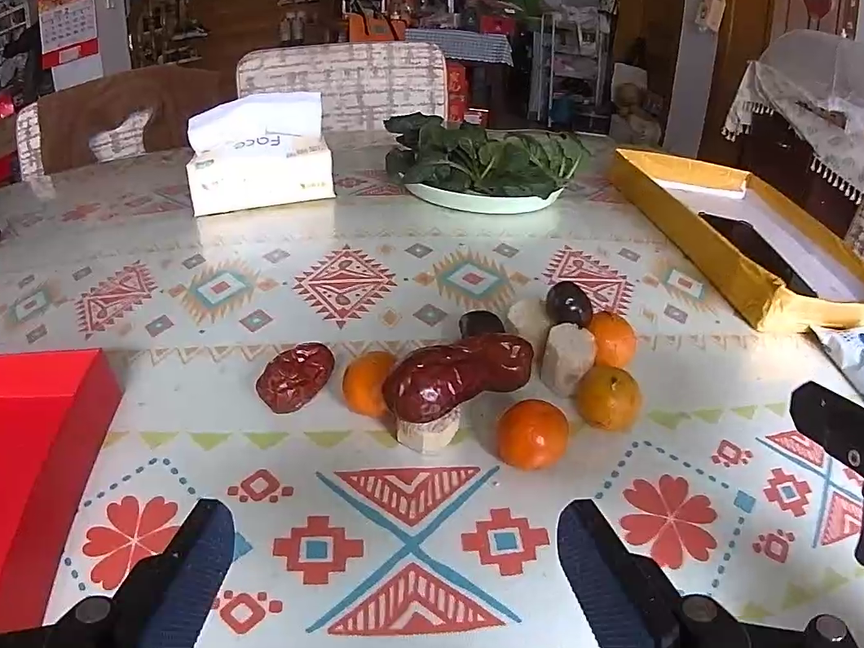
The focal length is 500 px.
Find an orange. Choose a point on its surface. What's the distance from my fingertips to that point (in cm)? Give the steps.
Where the fingertips would meet: pixel (395, 500), depth ≈ 13.1 cm
Orange: pixel (531, 429), depth ≈ 21.3 cm
Forward = object depth - fingertip depth = 21.3 - 13.1 = 8.2 cm
Right of the fingertips ≈ 5.9 cm
Down from the fingertips ≈ -0.9 cm
Distance = √(forward² + right² + down²) = √(8.2² + 5.9² + (-0.9)²) = 10.1 cm
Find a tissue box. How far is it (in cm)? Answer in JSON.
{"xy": [274, 168], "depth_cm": 43.0}
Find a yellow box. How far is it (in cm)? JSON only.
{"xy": [767, 304], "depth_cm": 29.7}
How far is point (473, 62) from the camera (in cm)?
252.0
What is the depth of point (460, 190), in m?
0.438
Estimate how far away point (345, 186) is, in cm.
49.9
